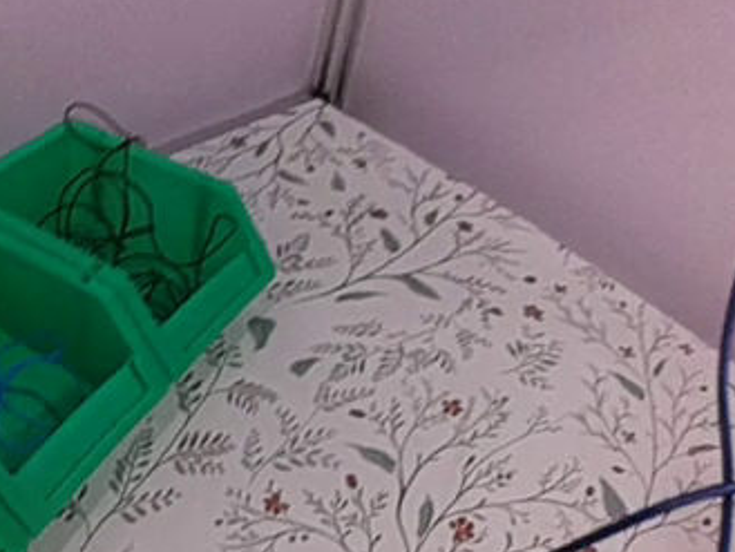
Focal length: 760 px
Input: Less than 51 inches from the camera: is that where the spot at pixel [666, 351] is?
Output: yes
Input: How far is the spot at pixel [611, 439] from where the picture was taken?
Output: 19.1 inches
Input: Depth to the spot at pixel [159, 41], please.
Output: 23.5 inches
